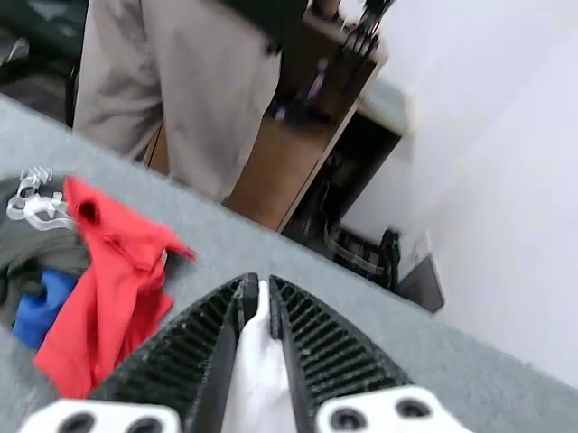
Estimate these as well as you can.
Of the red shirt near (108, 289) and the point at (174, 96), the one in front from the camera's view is the red shirt near (108, 289).
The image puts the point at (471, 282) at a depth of 1103 millimetres.
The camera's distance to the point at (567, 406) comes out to 583 millimetres.
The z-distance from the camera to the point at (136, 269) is 432 millimetres.
